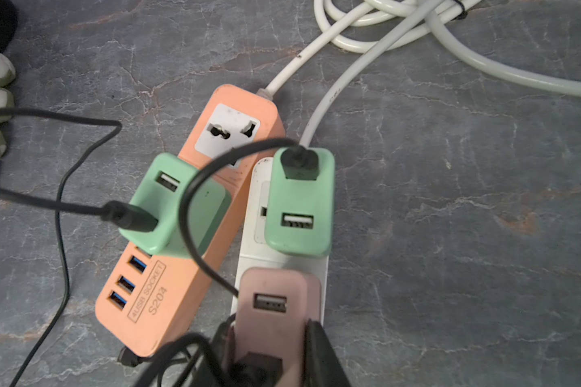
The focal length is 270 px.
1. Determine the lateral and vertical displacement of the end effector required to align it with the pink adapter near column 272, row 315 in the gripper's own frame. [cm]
Right by 0.2 cm, up by 1.5 cm
